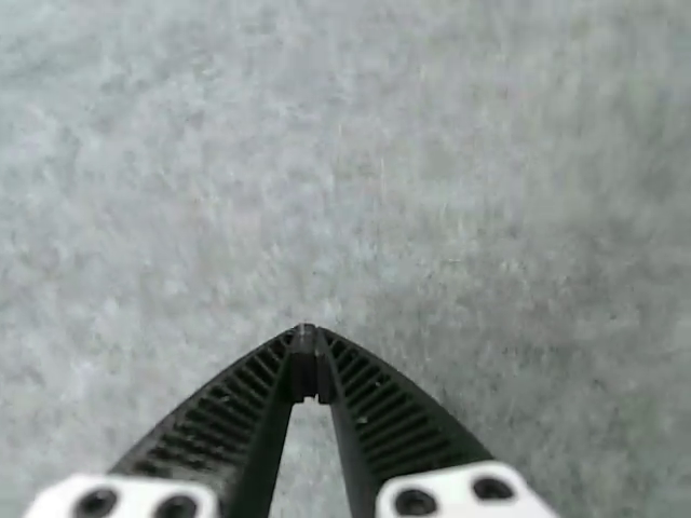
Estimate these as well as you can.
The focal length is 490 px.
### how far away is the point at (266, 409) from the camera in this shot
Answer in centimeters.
Roughly 9.6 centimeters from the viewpoint.

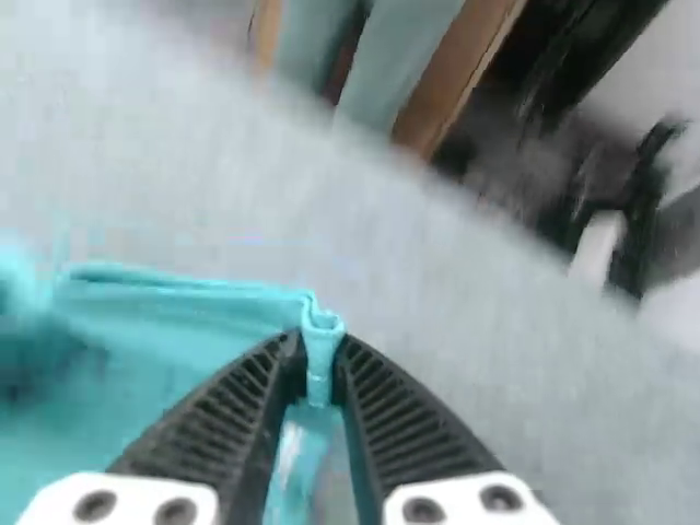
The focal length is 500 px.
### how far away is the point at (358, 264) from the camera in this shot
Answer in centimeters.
Roughly 33.4 centimeters from the viewpoint.

